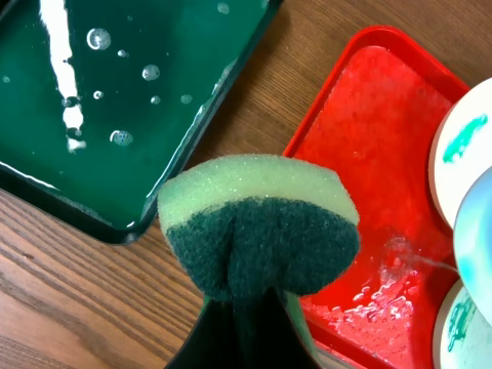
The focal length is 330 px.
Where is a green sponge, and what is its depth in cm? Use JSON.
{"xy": [258, 214], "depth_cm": 7.6}
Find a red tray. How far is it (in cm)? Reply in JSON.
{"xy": [391, 92], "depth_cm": 33.3}
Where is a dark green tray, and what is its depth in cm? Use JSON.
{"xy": [74, 88], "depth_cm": 26.5}
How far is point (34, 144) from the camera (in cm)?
25.7
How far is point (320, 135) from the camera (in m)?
0.31
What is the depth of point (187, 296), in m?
0.28
